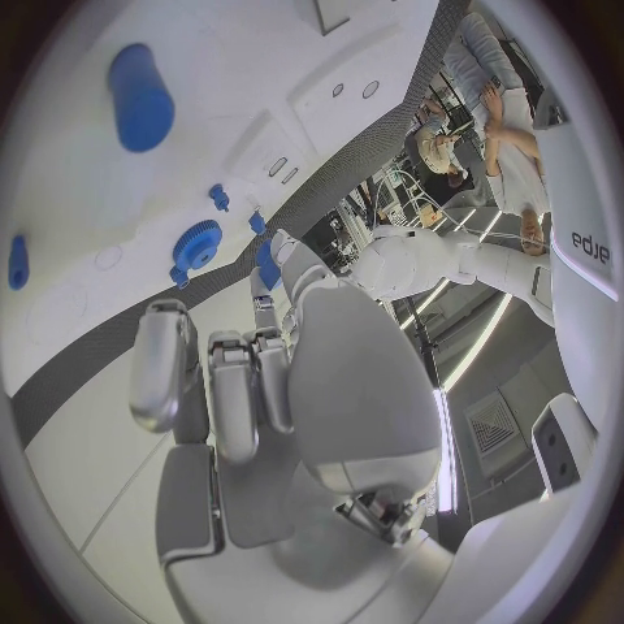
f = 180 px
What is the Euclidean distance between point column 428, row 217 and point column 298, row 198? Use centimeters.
380.5 centimeters
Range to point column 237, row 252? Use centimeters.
33.0 centimeters
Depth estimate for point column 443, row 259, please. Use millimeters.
295 millimeters
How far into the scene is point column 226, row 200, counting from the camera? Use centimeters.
14.3 centimeters
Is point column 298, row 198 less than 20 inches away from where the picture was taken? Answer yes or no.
yes
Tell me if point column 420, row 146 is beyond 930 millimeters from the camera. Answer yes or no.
yes
